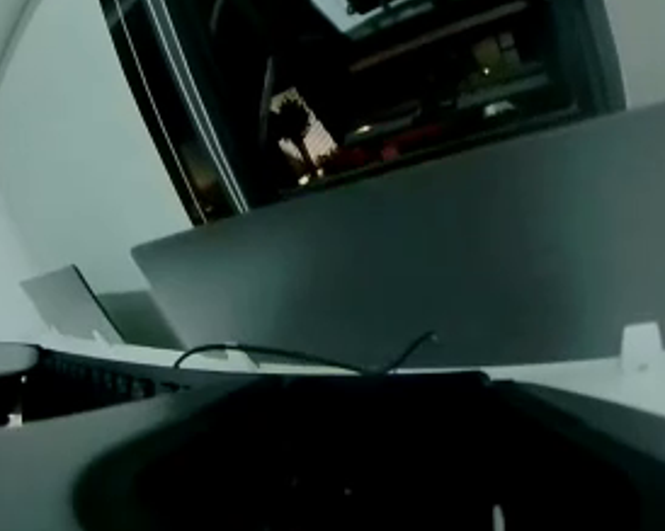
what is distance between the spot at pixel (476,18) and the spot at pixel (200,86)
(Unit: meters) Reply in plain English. The distance is about 0.547 m.
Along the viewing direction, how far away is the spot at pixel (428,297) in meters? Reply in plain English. Depth: 0.359 m.
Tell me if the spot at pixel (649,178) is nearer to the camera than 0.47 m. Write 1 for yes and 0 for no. 1
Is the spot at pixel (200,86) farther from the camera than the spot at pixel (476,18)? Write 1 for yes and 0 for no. 1
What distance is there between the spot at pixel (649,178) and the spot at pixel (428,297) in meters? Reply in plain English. My estimate is 0.226 m.
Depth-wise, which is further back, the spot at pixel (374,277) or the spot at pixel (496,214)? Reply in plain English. The spot at pixel (374,277).
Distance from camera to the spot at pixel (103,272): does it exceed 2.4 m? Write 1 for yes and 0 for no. 0
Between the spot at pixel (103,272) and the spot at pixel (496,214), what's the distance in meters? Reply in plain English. Straight line: 1.262 m.
